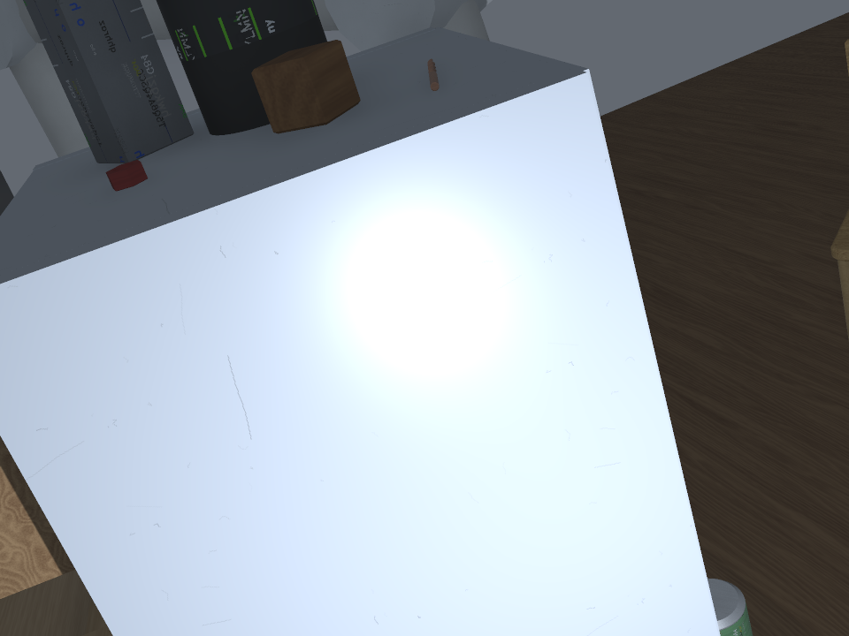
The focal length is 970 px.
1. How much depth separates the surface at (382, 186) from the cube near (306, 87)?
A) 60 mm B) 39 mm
A
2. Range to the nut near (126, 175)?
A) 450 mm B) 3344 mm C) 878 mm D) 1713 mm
A
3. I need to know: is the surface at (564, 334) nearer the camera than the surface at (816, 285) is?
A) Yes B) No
A
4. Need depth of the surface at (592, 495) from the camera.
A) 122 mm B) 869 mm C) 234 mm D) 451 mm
D
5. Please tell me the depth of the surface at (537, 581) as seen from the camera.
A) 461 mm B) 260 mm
A
